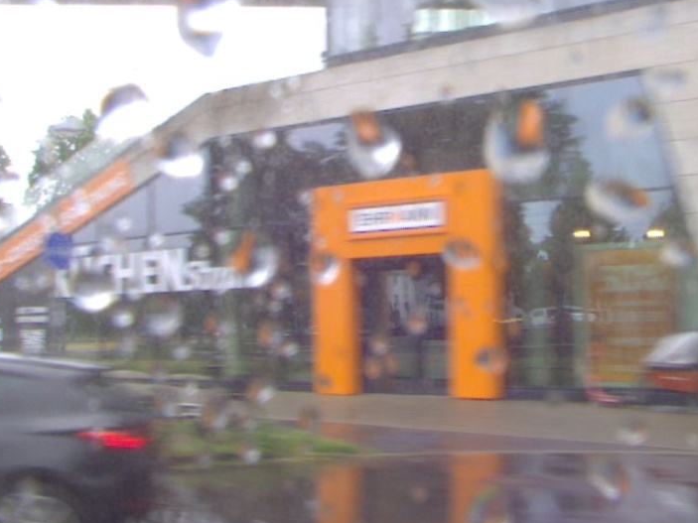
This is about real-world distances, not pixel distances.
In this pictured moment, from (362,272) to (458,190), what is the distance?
115 inches

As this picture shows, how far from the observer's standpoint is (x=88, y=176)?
83.0 ft

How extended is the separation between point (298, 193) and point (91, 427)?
25.5 metres

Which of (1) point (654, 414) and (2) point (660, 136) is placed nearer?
(1) point (654, 414)

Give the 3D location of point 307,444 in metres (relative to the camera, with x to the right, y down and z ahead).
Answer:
(-0.51, 2.21, 12.19)

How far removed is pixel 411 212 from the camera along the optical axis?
1861cm

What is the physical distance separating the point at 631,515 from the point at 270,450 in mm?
5335

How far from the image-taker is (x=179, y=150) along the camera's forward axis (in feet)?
75.7

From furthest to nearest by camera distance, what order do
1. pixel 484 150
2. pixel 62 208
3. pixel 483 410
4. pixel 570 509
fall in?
pixel 484 150 > pixel 62 208 > pixel 483 410 > pixel 570 509

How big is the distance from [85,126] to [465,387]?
777 cm

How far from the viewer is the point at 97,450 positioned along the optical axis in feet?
20.8

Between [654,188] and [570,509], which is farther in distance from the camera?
[654,188]

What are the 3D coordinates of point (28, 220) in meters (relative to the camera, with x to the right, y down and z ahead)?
(-8.52, -0.99, 26.93)

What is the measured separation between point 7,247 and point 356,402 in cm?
1396

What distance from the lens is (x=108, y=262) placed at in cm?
2439

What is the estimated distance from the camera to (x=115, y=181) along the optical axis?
24555 mm

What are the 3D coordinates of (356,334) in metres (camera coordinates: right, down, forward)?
(0.20, 1.44, 19.69)

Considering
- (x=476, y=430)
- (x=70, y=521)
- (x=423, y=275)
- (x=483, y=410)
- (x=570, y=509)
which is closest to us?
(x=70, y=521)

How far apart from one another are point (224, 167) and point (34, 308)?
1300cm

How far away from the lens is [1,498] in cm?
622

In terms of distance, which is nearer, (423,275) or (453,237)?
(453,237)

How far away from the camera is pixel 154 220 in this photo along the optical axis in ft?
77.3

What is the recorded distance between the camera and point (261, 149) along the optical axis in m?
38.5
